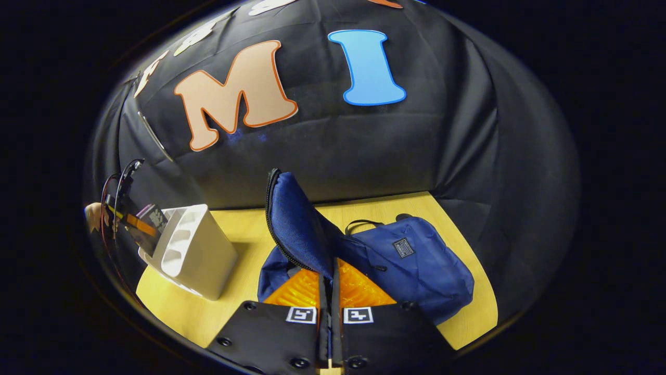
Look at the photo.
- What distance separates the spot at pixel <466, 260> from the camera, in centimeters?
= 26.3
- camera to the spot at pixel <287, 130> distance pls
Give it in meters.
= 0.387
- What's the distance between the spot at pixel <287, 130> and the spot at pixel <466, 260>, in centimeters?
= 57.0
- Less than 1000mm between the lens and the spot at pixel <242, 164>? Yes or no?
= yes
